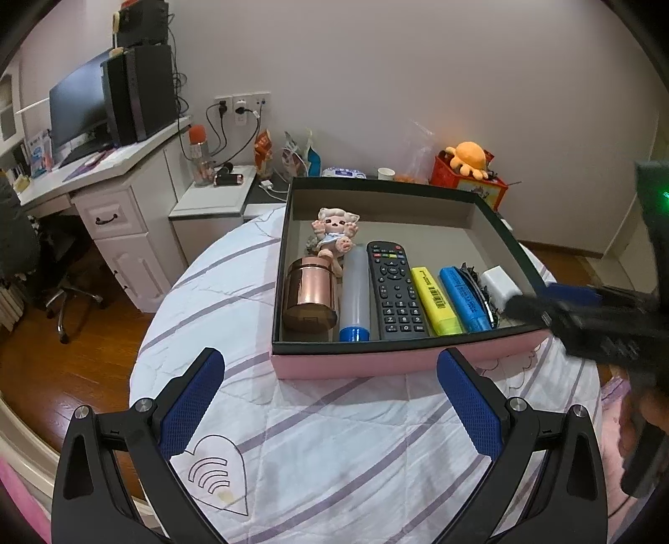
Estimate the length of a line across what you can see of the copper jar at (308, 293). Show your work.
Physical size ≈ 6.7 cm
Opposite edges: (307, 256), (310, 334)
Size in pixels = √((310 - 307)² + (334 - 256)²) = 78 px
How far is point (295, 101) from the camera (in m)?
0.89
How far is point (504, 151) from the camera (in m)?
1.02
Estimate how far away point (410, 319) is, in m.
0.22
